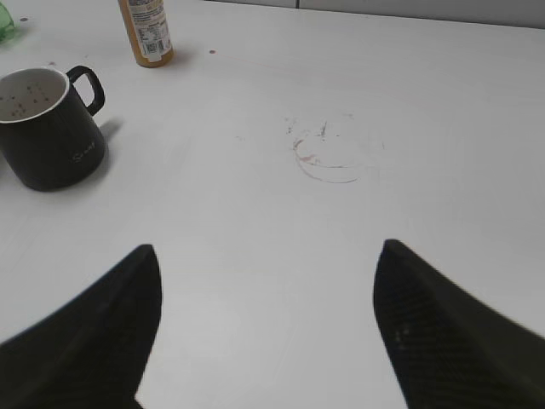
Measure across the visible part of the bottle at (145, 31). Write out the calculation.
True size ≈ 4.7 cm
Edge pixels: (129, 35), (167, 27)
Apparent size = √((167 - 129)² + (35 - 27)²) = 39 px
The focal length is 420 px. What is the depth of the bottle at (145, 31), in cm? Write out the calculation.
Distance from the camera = focal length · true size / apparent size = 420 · 4.7 / 39 = 50.6 cm
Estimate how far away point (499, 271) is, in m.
0.351
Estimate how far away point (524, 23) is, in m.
0.590
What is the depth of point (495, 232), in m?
0.375
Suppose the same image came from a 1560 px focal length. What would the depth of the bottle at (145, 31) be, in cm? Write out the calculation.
Distance from the camera = focal length · true size / apparent size = 1560 · 4.7 / 39 = 188.0 cm
